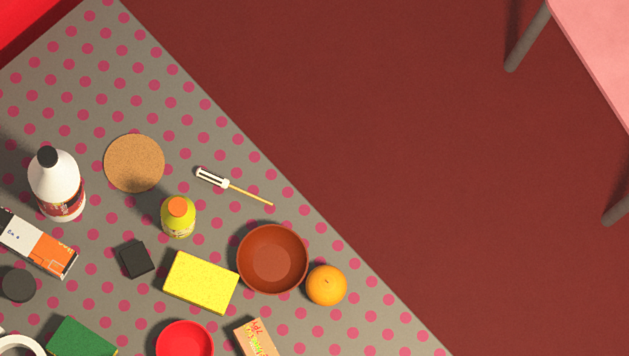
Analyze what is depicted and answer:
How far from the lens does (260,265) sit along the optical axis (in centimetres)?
273.7

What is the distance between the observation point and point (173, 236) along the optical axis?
2719mm

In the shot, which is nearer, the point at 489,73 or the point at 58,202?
the point at 58,202

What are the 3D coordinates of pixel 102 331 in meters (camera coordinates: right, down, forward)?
(-0.335, 0.243, 2.699)

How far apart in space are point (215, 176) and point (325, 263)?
0.23 m

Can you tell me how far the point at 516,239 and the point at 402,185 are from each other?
10.21 inches

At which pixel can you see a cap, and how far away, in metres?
(19, 285), 2.675 metres

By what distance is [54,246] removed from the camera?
2.69m

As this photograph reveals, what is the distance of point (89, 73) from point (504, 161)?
3.495ft

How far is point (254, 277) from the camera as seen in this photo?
2728 mm

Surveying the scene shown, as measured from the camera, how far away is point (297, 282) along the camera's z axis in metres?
2.71

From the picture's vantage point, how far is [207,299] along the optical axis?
8.813 ft

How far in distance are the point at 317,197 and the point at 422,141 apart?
0.821 ft

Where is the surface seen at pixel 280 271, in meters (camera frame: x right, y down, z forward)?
(-0.054, 0.150, 2.737)

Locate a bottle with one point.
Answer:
(56, 184)

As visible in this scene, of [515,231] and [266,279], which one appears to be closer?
[266,279]

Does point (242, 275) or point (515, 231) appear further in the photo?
point (515, 231)

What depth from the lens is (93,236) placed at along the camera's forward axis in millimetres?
2731

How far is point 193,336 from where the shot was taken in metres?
2.70
